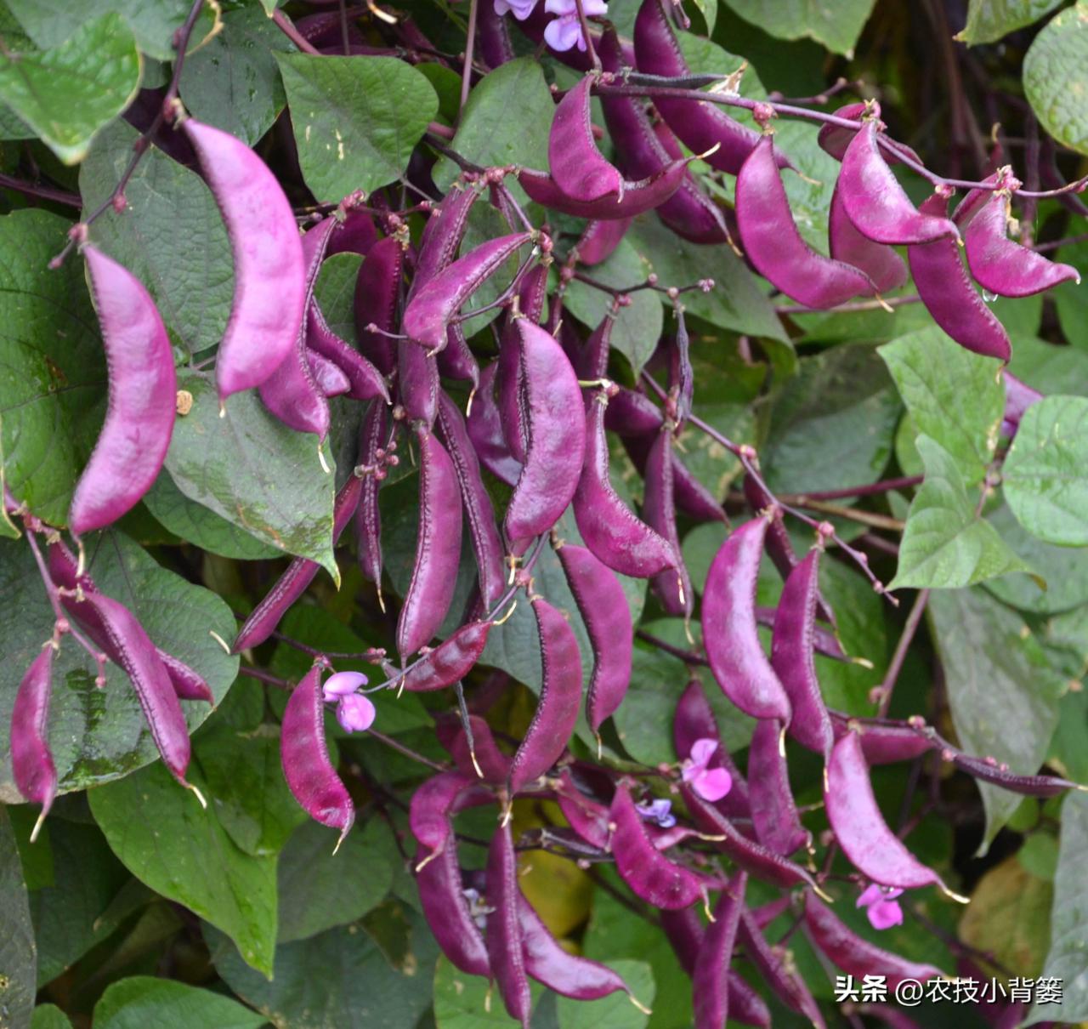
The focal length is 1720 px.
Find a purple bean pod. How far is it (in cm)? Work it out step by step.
Location: (127, 397)
Edges: (116, 520), (132, 274)
Size in the image = √((132 - 116)² + (520 - 274)²) = 247 px
Physical size ≈ 7.5 cm
Distance from the camera = focal length · physical size / size in the image = 1720 · 7.5 / 247 = 52.2 cm
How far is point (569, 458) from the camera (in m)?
0.588
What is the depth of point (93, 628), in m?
0.552
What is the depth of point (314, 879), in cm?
74.1
